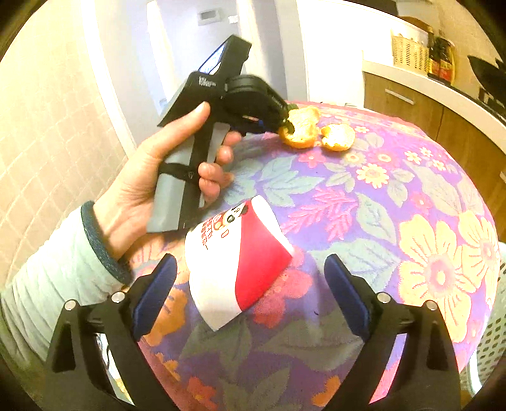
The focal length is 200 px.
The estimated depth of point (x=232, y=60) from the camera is 6 inches.
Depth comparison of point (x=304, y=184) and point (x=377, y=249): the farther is point (x=304, y=184).
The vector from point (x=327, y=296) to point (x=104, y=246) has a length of 7 inches.
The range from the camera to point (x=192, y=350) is 4 inches.
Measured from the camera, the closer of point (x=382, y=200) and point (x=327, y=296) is point (x=327, y=296).
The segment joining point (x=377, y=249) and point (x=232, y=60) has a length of 9 inches.
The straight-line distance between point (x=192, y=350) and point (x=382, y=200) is 8 inches.
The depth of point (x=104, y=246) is 5 inches.
